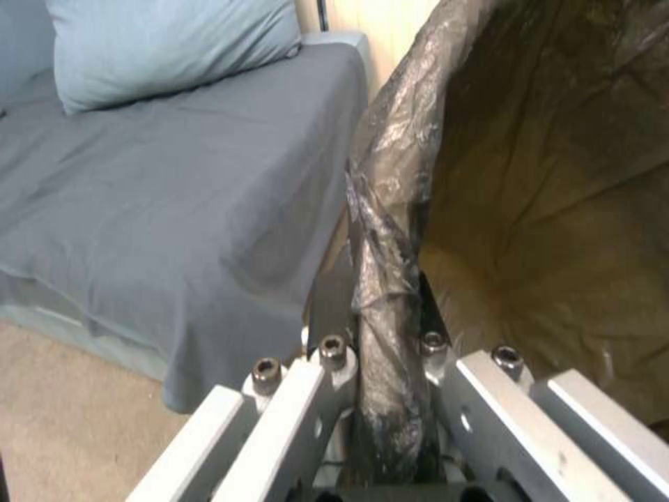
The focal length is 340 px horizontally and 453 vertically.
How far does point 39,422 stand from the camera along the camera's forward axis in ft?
2.44

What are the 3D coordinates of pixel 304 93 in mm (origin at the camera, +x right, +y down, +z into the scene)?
(-59, -267, 749)

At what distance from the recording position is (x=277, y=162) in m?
0.59

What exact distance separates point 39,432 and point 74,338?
15.9 cm

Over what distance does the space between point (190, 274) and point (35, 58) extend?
4.577 ft

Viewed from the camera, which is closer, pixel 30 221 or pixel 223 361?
pixel 223 361

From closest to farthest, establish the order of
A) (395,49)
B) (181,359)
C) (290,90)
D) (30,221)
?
1. (181,359)
2. (30,221)
3. (290,90)
4. (395,49)

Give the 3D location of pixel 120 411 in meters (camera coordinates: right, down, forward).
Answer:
(-0.459, 0.258, 0.735)

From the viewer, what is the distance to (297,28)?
0.92 meters

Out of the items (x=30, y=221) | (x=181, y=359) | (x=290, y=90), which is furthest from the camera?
(x=290, y=90)

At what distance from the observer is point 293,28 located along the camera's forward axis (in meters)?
0.91

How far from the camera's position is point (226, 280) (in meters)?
0.47

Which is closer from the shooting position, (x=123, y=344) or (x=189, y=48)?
(x=123, y=344)

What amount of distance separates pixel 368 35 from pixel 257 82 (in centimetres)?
37.8

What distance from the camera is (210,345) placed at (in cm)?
45.9

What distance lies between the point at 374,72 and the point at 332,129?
42.0 centimetres

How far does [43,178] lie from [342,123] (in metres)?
0.64

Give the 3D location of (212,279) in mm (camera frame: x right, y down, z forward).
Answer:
(-160, 25, 455)

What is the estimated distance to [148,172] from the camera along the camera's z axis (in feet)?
2.10

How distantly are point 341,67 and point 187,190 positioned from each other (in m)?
0.45

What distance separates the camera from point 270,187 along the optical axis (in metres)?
0.56

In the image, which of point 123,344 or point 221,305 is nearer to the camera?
point 221,305

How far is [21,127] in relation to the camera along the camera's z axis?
952mm
